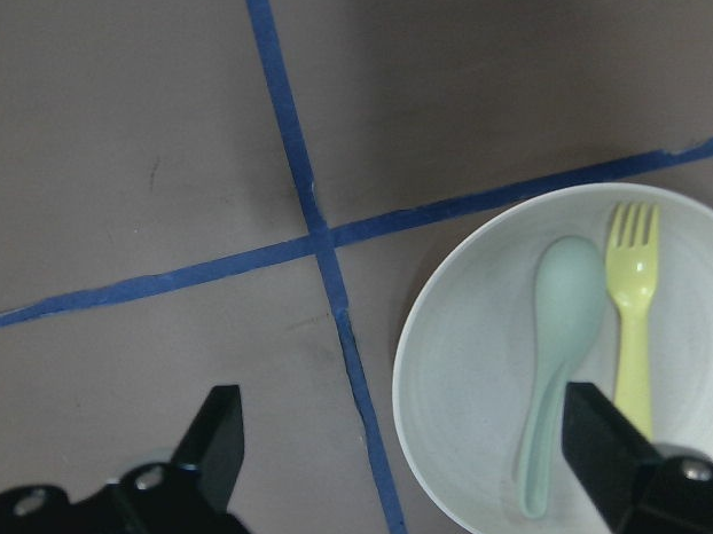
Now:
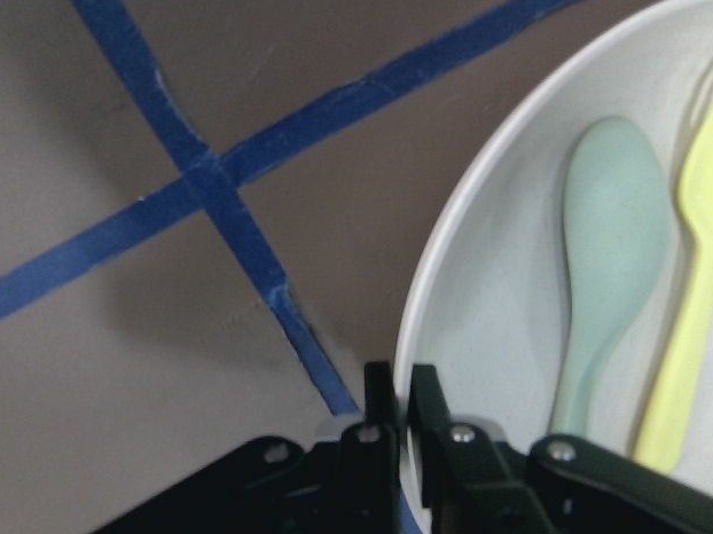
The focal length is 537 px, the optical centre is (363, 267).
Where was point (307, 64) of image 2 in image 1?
[388, 194]
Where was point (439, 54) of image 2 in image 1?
[461, 204]
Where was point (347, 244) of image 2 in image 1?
[386, 294]
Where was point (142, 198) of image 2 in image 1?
[286, 241]
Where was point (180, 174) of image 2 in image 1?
[308, 233]
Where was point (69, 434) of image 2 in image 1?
[207, 357]
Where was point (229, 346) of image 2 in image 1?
[306, 334]
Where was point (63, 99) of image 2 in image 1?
[265, 185]
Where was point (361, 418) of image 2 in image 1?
on the gripper
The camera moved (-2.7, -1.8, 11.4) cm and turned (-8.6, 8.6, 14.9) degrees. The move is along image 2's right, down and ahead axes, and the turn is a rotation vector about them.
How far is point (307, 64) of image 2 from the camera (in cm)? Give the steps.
Match in image 1: (388, 194)
Lens distortion: small
Corrected for the turn = (388, 194) rotated by (8.6, -8.6, -14.9) degrees = (276, 116)
Disparity in y = 116 − 64 = 52 px
Pixels from centre = 116 − 267 = -151 px
Depth = (focal length × move down − pixels from centre × move ahead) / disparity = (537 × (-1.8) − (-151) × 11.4) / 52 = (-966.6 − (-1721.4)) / 52 = 754.8 / 52 = 14.5 cm
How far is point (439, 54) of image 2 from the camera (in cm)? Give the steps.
Match in image 1: (461, 204)
Lens distortion: small
Corrected for the turn = (461, 204) rotated by (8.6, -8.6, -14.9) degrees = (352, 109)
Disparity in x = 352 − 439 = -87 px
Pixels from centre = 352 − 363 = -11 px
Depth = (focal length × move right − pixels from centre × move ahead) / disparity = (537 × (-2.7) − (-11) × 11.4) / (-87) = (-1449.9 − (-125.4)) / (-87) = -1324.5 / (-87) = 15.2 cm
